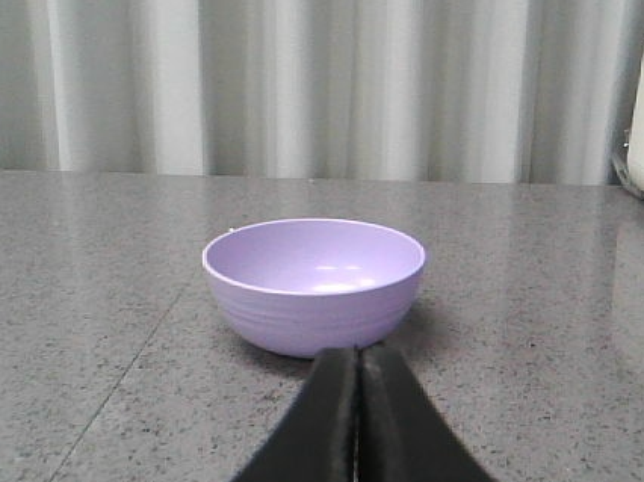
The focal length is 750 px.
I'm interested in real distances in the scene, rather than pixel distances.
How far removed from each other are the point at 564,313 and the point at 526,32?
0.412 m

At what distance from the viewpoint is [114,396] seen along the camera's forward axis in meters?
0.405

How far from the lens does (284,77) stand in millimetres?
840

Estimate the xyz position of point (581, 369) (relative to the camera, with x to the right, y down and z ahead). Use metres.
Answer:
(0.148, 0.074, 0.428)

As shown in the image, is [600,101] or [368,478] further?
[600,101]

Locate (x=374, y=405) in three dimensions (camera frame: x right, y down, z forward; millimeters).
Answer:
(7, 21, 97)

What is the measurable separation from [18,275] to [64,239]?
8.5cm

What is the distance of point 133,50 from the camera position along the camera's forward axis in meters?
0.879

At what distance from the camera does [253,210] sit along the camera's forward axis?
73.3 cm

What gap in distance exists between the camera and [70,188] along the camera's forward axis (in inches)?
31.90

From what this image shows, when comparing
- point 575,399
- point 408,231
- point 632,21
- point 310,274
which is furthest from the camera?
point 632,21

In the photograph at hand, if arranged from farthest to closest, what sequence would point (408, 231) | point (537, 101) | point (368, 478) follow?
point (537, 101), point (408, 231), point (368, 478)

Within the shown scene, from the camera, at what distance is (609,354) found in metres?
0.445

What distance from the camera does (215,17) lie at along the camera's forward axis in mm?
834

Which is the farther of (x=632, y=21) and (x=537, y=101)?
(x=537, y=101)

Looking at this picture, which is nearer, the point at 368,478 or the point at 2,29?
the point at 368,478

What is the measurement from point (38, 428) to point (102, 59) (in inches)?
23.12

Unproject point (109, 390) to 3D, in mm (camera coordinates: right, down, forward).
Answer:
(-112, 79, 410)

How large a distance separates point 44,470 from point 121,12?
64.1cm

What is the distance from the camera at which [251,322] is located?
16.04 inches

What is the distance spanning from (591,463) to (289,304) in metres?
0.162

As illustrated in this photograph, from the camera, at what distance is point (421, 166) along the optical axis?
864mm

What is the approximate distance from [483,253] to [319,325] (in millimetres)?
262
